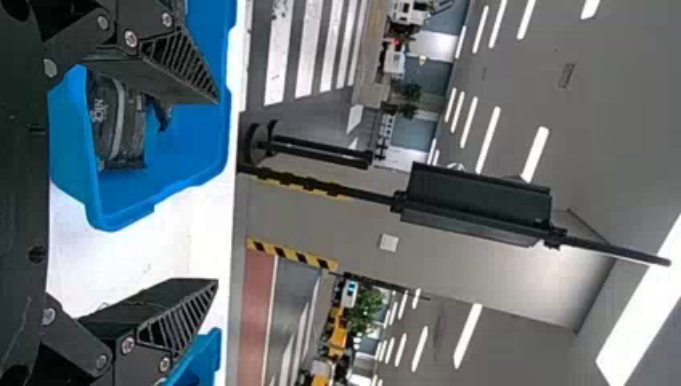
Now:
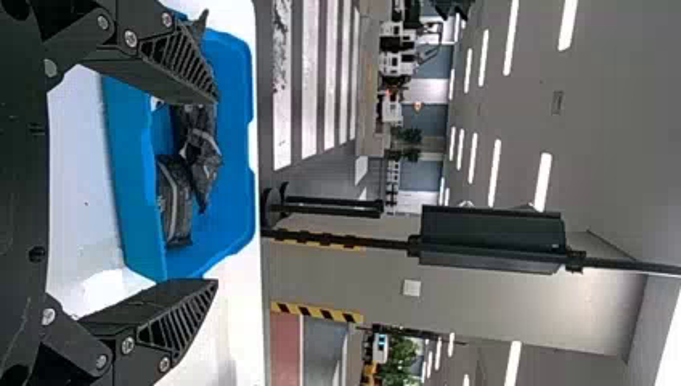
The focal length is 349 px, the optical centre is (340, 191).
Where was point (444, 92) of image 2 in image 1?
[451, 49]
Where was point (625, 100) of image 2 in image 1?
[637, 82]
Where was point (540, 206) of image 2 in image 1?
[528, 178]
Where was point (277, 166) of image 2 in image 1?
[267, 102]
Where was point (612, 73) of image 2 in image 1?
[631, 51]
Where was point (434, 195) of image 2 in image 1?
[423, 155]
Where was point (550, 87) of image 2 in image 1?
[563, 57]
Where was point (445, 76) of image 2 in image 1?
[456, 32]
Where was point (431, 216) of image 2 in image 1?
[420, 174]
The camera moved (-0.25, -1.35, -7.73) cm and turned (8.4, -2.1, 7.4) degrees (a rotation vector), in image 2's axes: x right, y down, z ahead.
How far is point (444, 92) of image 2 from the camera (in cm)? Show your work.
In image 1: (451, 49)
Lens distortion: small
With the camera's turn undone = (451, 49) rotated by (-8.4, 2.1, -7.4) degrees = (444, 91)
Parallax in y = 91 - 92 = -1 px, too small to triangulate
Depth ≈ 1038.8 cm
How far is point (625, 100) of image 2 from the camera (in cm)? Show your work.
In image 1: (637, 82)
Lens distortion: small
With the camera's turn undone = (637, 82) rotated by (-8.4, 2.1, -7.4) degrees = (633, 96)
Parallax in x = 633 - 625 = 8 px, too small to triangulate
Depth ≈ 280.4 cm
